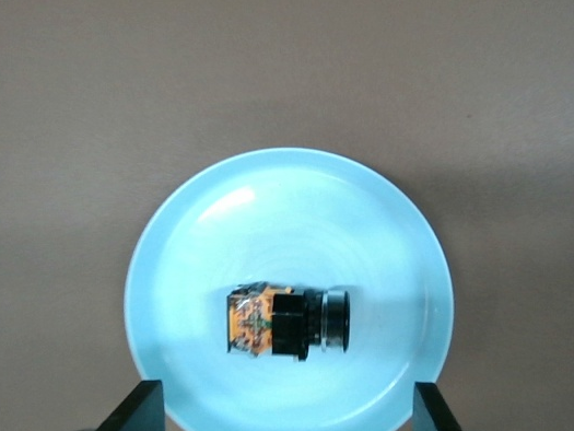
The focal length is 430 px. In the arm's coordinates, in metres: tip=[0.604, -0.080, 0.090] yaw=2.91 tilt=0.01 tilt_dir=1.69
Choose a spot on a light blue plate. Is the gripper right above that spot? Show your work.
Light blue plate: pixel (285, 216)
Where the gripper would land: (295, 350)
Offset right in the image ≈ -0.004 m
Offset up in the image ≈ 0.071 m
Image right, in the arm's axes = (cos(yaw), sin(yaw)) = (cos(2.91), sin(2.91)) = (-0.973, 0.230)
Image up, in the arm's axes = (-sin(yaw), cos(yaw)) = (-0.230, -0.973)
Move = offset right · image right + offset up · image up = -0.004 · (-0.973, 0.230) + 0.071 · (-0.230, -0.973) = (-0.012, -0.070) m
Target = tip + move = (0.604, -0.080) + (-0.012, -0.070) = (0.592, -0.150) m
Distance to move = √((-0.012)² + (-0.070)²) = 0.071 m
Lined up (within 0.02 m)? 0.071 ≥ 0.02, so no
